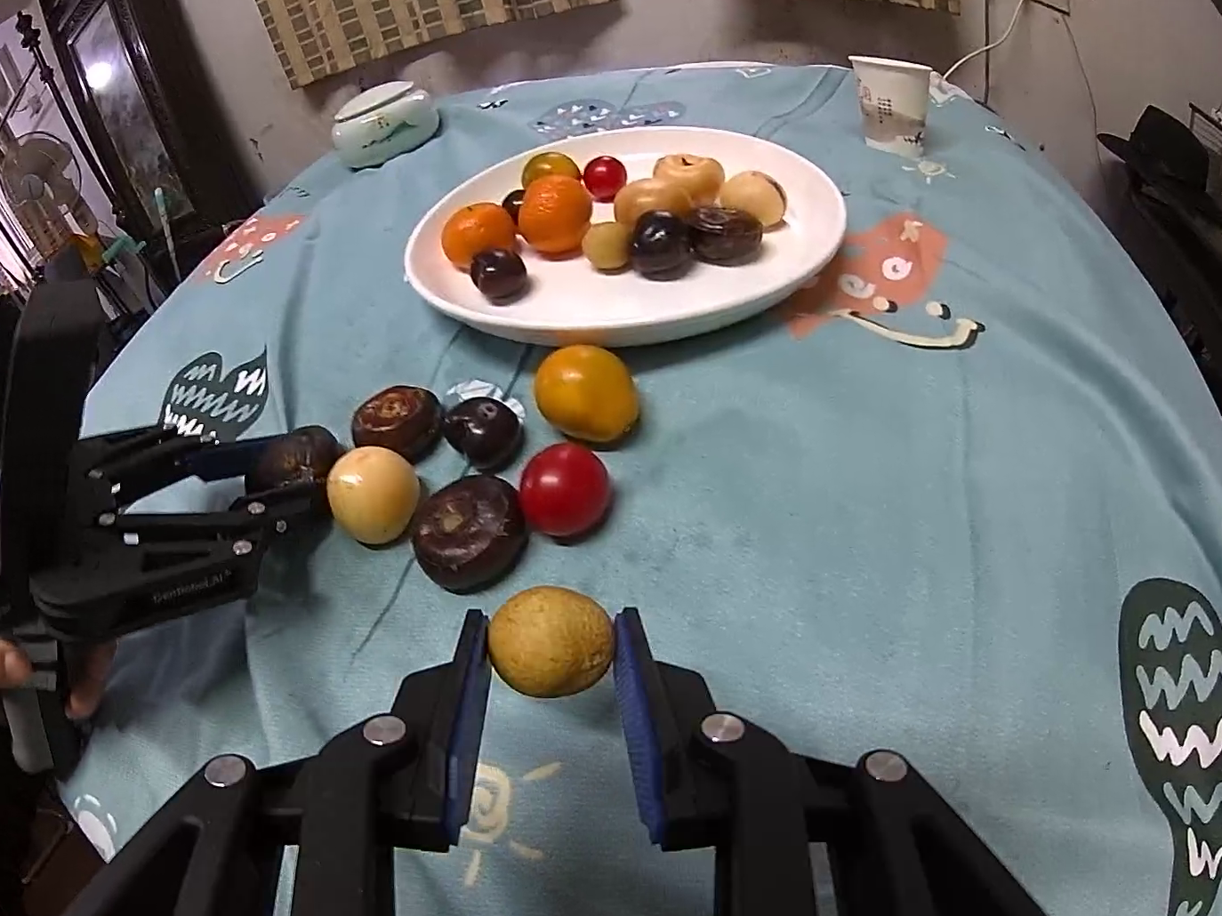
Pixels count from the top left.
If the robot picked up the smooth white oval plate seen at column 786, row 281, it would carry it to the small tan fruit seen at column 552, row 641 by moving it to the left in the frame.
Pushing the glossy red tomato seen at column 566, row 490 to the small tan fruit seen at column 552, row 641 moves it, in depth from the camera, closer
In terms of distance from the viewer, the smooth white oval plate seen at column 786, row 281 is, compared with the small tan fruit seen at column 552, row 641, farther.
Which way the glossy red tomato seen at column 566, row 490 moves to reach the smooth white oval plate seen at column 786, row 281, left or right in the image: right.
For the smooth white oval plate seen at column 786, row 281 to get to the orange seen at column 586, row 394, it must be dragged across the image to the left.
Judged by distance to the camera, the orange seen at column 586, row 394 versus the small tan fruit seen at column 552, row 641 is farther.
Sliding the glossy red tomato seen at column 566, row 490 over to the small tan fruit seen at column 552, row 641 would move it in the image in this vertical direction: down.
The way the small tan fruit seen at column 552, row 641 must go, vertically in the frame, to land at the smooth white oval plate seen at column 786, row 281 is up.
